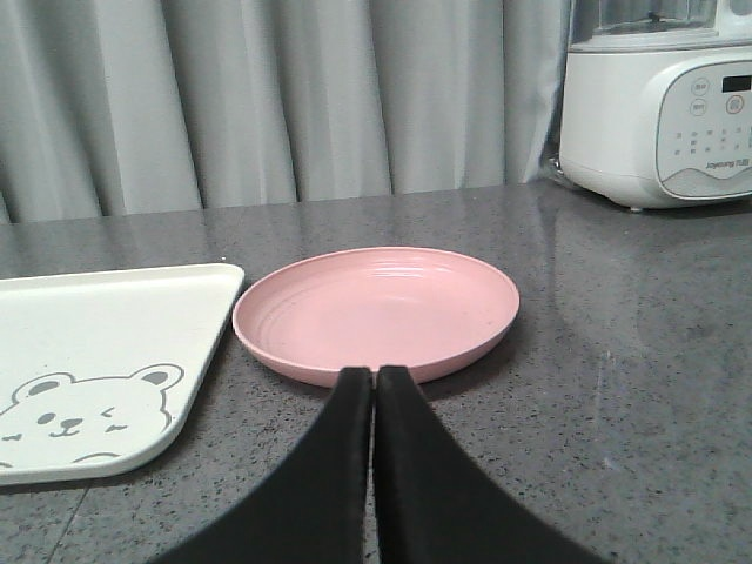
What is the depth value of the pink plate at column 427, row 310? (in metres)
The pink plate at column 427, row 310 appears at a camera distance of 0.433 m.

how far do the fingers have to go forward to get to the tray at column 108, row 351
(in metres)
Depth-wise, along the approach, the tray at column 108, row 351 lies in front of the fingers by 0.262 m.

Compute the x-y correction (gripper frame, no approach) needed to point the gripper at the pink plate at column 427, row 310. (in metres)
The in-plane displacement from the gripper axis to the pink plate at column 427, row 310 amounts to 0.041 m to the right and 0.116 m down.

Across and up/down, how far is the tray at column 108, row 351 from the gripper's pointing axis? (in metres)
The sideways and vertical offset from the gripper's axis to the tray at column 108, row 351 is 0.185 m to the left and 0.133 m down.

